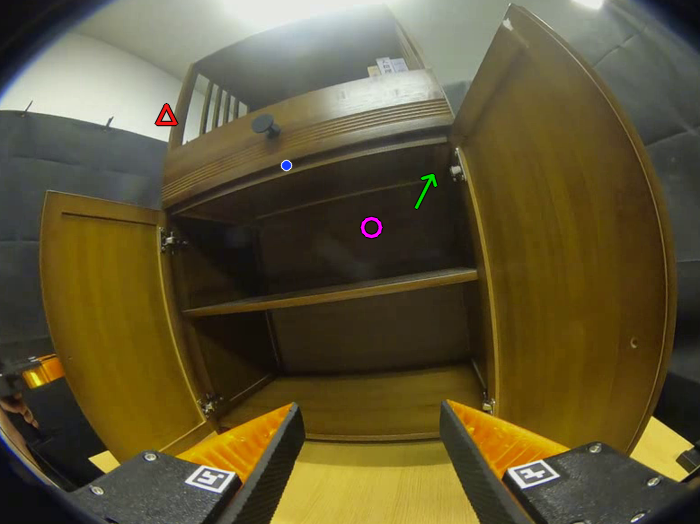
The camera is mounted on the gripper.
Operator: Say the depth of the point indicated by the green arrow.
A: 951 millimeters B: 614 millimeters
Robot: B
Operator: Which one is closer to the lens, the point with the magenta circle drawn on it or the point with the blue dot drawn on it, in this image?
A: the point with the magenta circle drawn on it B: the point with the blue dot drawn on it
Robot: B
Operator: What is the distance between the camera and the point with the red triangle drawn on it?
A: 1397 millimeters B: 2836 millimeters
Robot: A
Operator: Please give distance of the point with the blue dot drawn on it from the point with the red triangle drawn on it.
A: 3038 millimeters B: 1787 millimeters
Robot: B
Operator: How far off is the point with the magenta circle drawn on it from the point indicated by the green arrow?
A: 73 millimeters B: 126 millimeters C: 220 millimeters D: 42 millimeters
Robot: C
